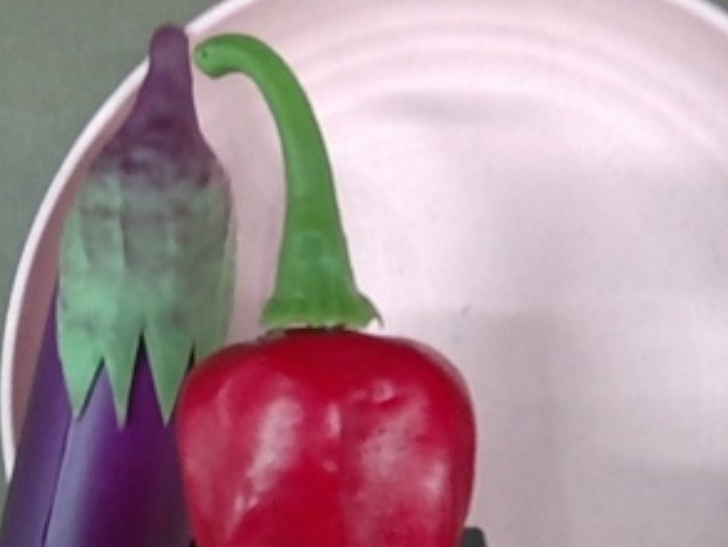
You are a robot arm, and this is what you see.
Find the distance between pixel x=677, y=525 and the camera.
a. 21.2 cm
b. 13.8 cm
a.
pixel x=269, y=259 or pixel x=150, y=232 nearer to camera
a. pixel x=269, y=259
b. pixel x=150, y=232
b.
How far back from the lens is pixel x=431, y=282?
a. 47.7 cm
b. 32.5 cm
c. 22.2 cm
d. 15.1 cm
c.
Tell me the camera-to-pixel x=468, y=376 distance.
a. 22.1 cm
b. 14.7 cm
a.
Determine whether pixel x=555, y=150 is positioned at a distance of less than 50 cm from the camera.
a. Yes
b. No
a.
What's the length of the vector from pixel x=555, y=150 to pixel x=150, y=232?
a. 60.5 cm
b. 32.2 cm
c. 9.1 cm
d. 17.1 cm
c.
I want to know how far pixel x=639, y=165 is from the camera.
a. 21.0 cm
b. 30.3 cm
a.
